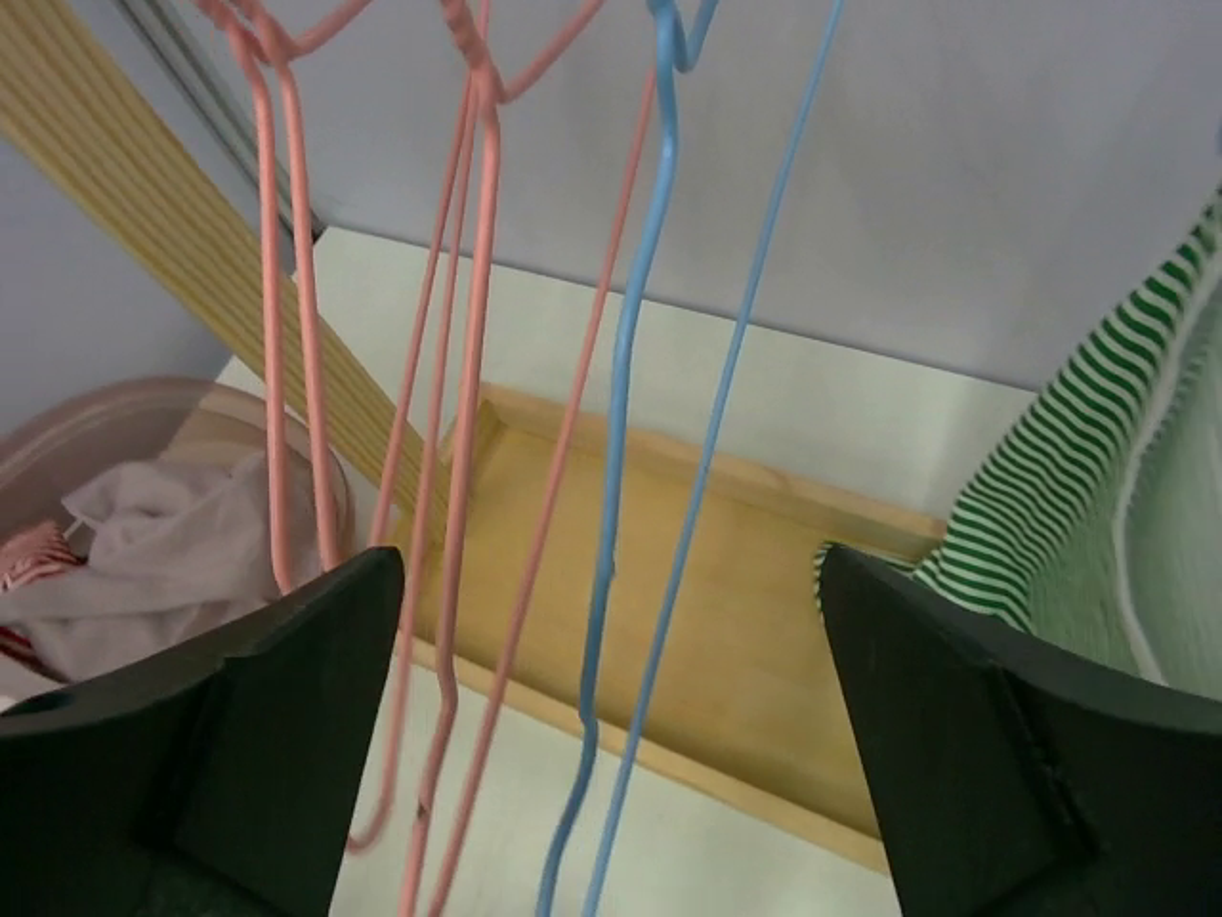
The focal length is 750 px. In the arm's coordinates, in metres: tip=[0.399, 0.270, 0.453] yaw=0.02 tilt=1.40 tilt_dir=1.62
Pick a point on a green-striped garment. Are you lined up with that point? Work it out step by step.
Green-striped garment: pixel (1083, 533)
Spot straight below the gripper: (712, 794)
Gap right in the image ≈ 0.179 m
Gap up in the image ≈ 0.079 m
Image right, in the arm's axes = (cos(yaw), sin(yaw)) = (cos(0.02), sin(0.02)) = (1.000, 0.020)
Image up, in the arm's axes = (-sin(yaw), cos(yaw)) = (-0.020, 1.000)
Move = gap right × image right + gap up × image up = 0.179 × (1.000, 0.020) + 0.079 × (-0.020, 1.000) = (0.177, 0.083) m
New position = tip + move = (0.399, 0.270) + (0.177, 0.083) = (0.576, 0.353) m
Length of the move = √(0.177² + 0.083²) = 0.195 m
Lined up (within 0.02 m)? 0.195 ≥ 0.02, so no
